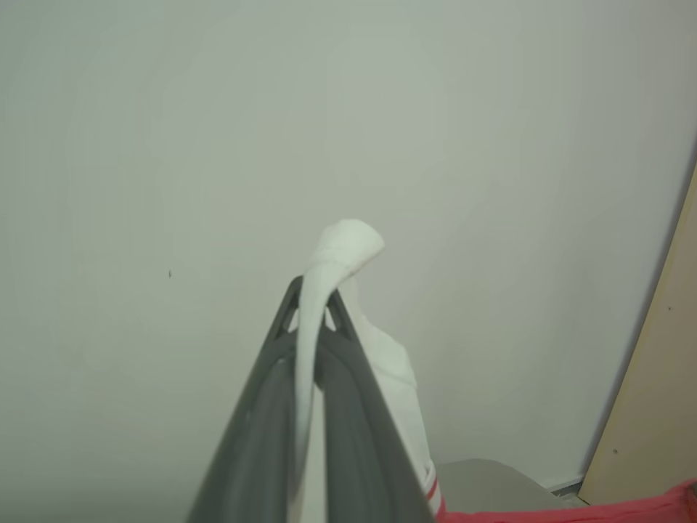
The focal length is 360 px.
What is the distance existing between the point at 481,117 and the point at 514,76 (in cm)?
9.7

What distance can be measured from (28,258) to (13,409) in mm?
185

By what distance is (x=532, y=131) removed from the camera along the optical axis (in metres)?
0.670

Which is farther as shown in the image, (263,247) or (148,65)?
(263,247)

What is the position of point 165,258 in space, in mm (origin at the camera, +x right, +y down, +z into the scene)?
(-242, -5, 440)

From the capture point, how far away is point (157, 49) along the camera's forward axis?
372mm

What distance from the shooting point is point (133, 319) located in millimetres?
426

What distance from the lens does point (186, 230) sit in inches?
17.48

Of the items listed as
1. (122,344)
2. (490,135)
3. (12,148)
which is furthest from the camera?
(490,135)

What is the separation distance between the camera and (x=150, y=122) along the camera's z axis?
1.284 feet

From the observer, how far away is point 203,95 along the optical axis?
402 mm

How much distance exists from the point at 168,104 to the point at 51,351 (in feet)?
1.089

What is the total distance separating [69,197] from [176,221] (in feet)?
0.404

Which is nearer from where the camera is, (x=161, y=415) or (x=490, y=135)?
(x=161, y=415)

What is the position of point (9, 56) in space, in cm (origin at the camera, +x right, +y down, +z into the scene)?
(-35.6, -22.0, 32.1)

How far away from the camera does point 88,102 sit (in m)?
0.368

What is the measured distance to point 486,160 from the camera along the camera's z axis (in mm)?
628

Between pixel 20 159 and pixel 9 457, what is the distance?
14.20 inches

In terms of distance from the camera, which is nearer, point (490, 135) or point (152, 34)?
point (152, 34)

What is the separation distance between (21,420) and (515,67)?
89.0cm

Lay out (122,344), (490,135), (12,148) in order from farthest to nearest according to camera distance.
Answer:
(490,135) > (122,344) > (12,148)

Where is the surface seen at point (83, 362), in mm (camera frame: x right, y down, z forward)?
(-335, 127, 396)

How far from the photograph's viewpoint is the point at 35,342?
1.196 feet
